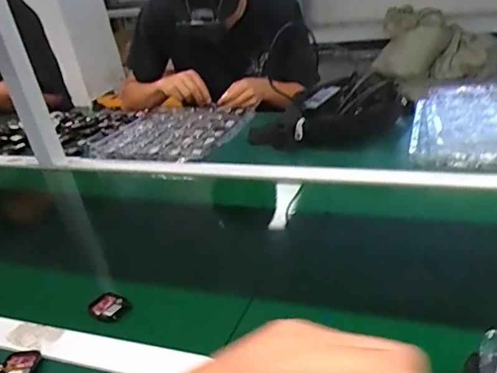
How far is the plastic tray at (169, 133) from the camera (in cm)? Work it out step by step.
Opposite edges: (84, 155), (254, 111)
True span: about 39.3 cm
Span in the image = sqrt((254 - 84)^2 + (155 - 111)^2) = 176 px
Focal length: about 480 px
Depth = focal length * true span / span in the image = 480 * 39.3 / 176 = 107.2 cm
